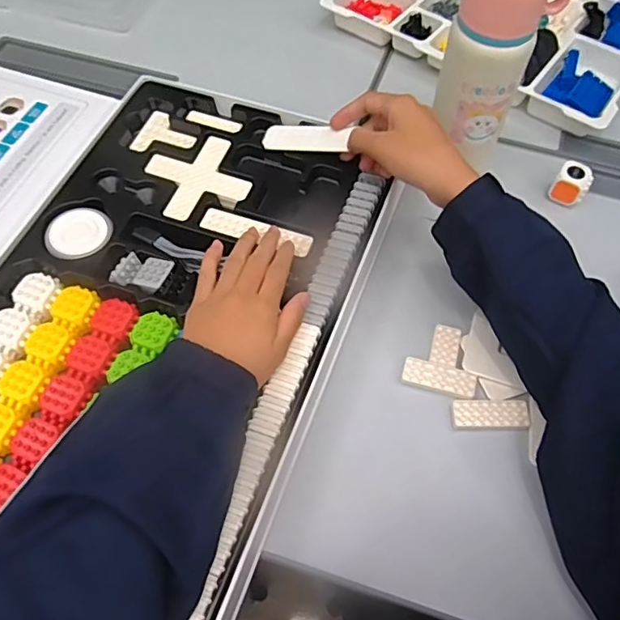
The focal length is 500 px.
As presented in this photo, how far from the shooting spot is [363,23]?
68.7cm

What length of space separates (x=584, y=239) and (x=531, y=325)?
225 millimetres

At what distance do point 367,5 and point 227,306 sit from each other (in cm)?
53.8

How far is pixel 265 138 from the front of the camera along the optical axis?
52.9cm

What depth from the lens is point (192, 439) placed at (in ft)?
1.027

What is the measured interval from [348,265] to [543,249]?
0.158 meters

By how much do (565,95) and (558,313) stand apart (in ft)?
1.275

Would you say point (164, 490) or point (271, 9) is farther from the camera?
point (271, 9)

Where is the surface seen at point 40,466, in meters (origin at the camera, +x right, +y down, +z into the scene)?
(-0.188, 0.111, 0.351)

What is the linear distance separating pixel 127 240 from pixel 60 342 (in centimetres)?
10.8

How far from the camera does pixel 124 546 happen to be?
11.01 inches

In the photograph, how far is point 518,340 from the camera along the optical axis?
0.384 metres

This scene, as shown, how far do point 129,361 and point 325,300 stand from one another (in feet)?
0.550

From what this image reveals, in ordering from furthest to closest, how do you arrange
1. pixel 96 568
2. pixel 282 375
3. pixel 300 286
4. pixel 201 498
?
1. pixel 300 286
2. pixel 282 375
3. pixel 201 498
4. pixel 96 568

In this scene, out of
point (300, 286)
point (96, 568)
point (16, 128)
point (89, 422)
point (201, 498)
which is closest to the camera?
point (96, 568)

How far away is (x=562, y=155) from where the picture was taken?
0.574 m

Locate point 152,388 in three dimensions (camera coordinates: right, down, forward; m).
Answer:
(-0.101, 0.052, 0.327)

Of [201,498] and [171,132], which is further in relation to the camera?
[171,132]

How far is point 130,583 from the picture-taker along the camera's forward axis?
274mm

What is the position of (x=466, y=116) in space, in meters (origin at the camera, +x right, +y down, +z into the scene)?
(0.147, -0.178, 0.484)

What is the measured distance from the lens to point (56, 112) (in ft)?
2.014

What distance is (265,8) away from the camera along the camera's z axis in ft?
2.448

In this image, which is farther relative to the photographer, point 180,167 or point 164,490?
point 180,167
